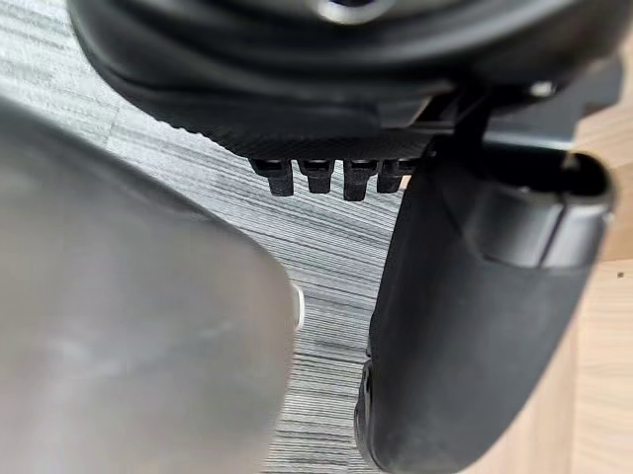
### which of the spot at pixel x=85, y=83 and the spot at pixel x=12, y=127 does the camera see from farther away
spot at pixel x=85, y=83

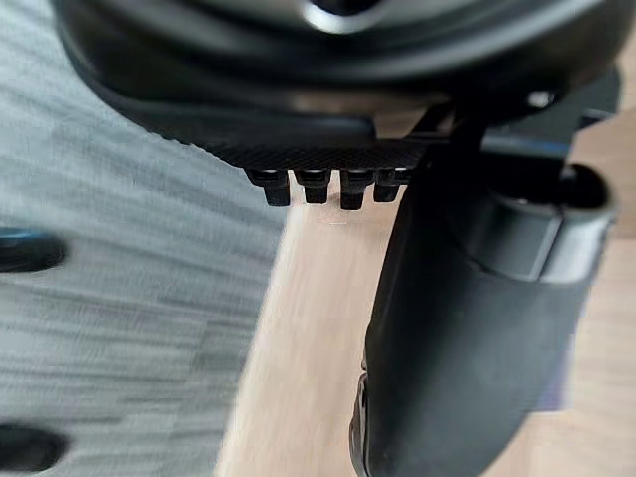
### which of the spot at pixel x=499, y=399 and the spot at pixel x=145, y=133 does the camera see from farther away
spot at pixel x=145, y=133

